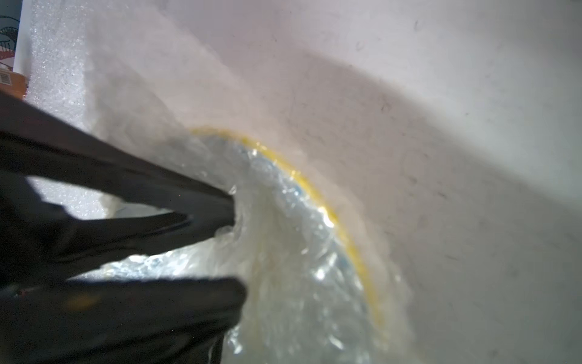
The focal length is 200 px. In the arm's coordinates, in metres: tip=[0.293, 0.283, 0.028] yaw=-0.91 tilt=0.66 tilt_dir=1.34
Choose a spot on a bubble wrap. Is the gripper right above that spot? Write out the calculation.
Bubble wrap: pixel (338, 322)
Spot straight below the gripper: (305, 280)
Error right in the picture: about 0.022 m
Error up in the picture: about -0.006 m
Picture right, in the arm's axes = (cos(yaw), sin(yaw)) = (cos(-0.91), sin(-0.91)) = (0.614, -0.790)
Picture up, in the arm's axes = (-sin(yaw), cos(yaw)) = (0.790, 0.614)
Move = error right * picture right + error up * picture up = 0.022 * (0.614, -0.790) + (-0.006) * (0.790, 0.614) = (0.009, -0.021) m
New position = tip + move = (0.293, 0.283) + (0.009, -0.021) = (0.302, 0.262) m
Distance to move = sqrt(0.009^2 + (-0.021)^2) = 0.023 m
Lined up (within 0.02 m)? 0.023 >= 0.02, so no
